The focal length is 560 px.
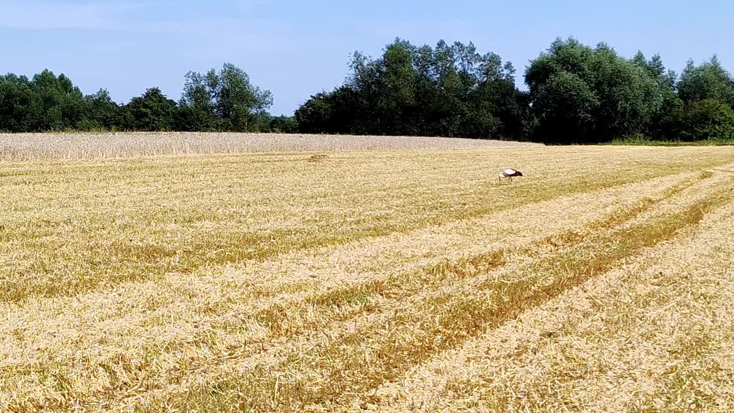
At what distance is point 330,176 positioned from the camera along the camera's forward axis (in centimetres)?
1912

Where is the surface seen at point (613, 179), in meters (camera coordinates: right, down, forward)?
(8.44, -0.93, 19.22)

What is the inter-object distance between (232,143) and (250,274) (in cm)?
2853

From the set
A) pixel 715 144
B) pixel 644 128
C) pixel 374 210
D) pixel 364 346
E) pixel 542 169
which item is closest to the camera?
pixel 364 346

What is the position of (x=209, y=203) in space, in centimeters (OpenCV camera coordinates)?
(-352, -6, 1254)

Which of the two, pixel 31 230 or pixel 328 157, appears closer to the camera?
pixel 31 230

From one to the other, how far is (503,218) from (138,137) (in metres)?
29.8

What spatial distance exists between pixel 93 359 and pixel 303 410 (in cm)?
186

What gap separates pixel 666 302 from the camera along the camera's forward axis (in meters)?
5.97

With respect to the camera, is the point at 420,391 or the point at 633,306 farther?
the point at 633,306

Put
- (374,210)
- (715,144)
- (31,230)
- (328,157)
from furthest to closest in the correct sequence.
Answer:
(715,144), (328,157), (374,210), (31,230)

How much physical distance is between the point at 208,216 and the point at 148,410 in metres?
7.39

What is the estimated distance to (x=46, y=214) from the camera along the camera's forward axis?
10.8 meters

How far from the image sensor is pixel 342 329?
5.21 metres

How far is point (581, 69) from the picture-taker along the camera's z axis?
69.3 m

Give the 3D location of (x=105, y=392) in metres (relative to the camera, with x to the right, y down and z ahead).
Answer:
(-1.88, 1.34, 4.05)

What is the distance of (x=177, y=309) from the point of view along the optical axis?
5631mm

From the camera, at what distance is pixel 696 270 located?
7296mm

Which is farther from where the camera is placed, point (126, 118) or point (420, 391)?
point (126, 118)

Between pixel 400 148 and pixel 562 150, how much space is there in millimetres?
12759

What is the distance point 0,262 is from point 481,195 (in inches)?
419

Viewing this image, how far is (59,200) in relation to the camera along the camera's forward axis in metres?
12.7

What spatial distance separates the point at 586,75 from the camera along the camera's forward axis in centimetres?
6868
